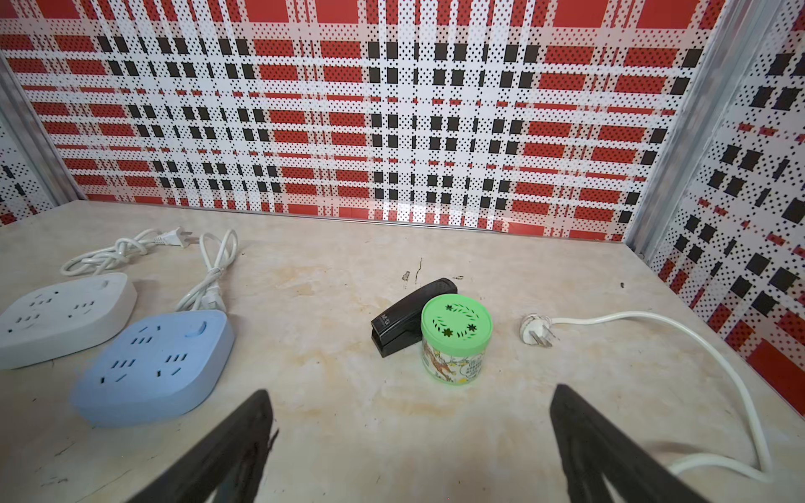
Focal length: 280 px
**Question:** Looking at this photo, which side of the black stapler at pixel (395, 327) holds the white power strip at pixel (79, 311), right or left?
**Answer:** left

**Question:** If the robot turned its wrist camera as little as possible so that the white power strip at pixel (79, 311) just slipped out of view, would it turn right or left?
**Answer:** right

